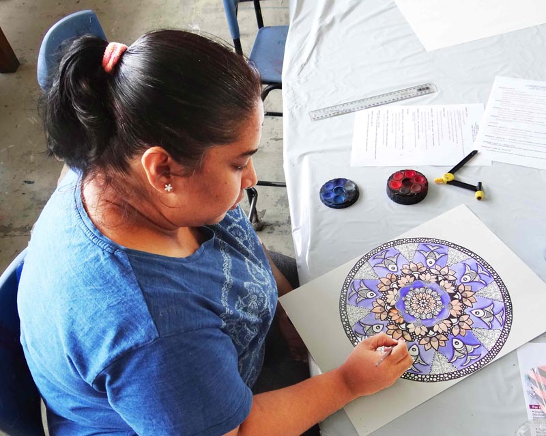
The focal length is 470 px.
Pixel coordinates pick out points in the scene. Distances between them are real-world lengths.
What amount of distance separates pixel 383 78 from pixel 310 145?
28cm

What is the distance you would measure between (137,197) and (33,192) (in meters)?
1.84

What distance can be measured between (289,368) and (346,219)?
34 cm

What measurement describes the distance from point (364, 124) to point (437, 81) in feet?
0.73

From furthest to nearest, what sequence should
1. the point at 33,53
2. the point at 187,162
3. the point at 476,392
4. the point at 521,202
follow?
the point at 33,53
the point at 521,202
the point at 476,392
the point at 187,162

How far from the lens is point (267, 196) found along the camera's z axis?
2096 mm

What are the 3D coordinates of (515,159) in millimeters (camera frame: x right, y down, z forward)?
(507, -122, 984)

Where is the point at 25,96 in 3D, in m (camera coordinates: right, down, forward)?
(-1.37, -0.67, 2.61)

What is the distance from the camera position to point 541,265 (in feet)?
2.74

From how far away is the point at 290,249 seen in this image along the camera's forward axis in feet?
6.24

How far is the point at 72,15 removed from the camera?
1.30 m

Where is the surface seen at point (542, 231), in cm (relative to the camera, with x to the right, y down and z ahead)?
(50, 2, 88)

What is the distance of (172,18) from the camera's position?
2920mm

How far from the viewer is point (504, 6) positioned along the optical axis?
4.19 feet

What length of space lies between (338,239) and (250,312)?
24 centimetres

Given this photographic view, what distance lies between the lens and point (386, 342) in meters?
0.77

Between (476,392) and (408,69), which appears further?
(408,69)

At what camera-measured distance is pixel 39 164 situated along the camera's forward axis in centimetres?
233

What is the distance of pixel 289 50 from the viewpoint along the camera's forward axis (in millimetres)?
1292

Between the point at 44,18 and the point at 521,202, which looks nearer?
the point at 521,202

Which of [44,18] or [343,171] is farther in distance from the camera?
[44,18]

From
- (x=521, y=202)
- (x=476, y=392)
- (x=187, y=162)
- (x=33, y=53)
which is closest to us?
(x=187, y=162)

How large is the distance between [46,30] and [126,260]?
286 cm
